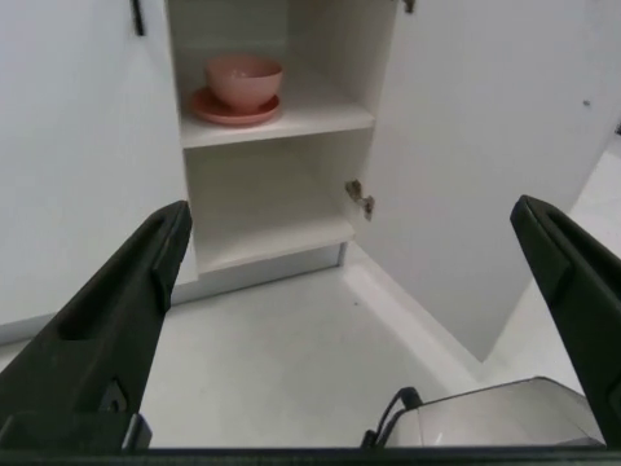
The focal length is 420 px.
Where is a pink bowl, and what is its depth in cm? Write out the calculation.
Location: (250, 89)
Endpoints: (207, 82), (280, 82)
Apparent span = 280 - 207 = 73 px
Real span ~ 12.8 cm
Distance = focal length * real span / apparent span = 420 * 12.8 / 73 = 73.6 cm
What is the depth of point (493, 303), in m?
0.71
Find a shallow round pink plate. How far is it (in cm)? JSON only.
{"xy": [210, 109], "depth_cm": 74.4}
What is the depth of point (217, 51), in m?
1.05
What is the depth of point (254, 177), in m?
1.08
